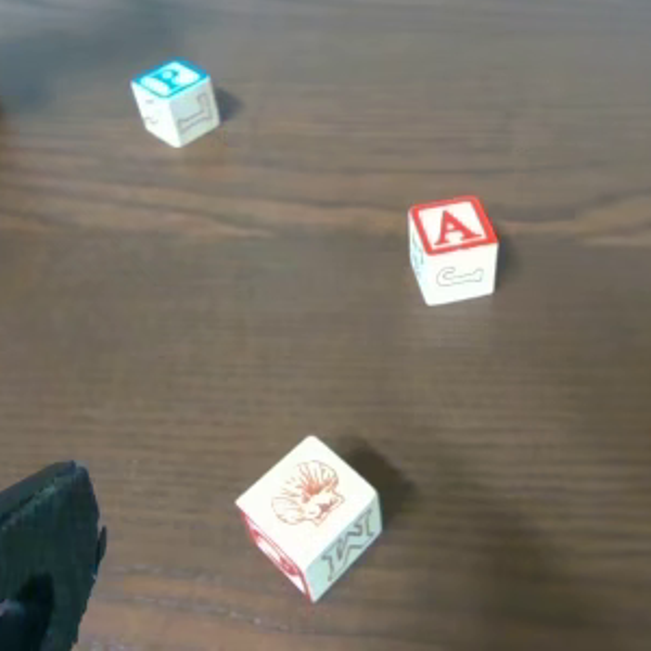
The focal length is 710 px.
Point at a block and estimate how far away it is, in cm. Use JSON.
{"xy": [313, 519], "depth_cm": 20.1}
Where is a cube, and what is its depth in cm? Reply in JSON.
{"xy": [452, 241], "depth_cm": 27.8}
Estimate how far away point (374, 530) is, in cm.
22.0
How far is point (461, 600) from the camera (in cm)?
21.4
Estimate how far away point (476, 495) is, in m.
0.237
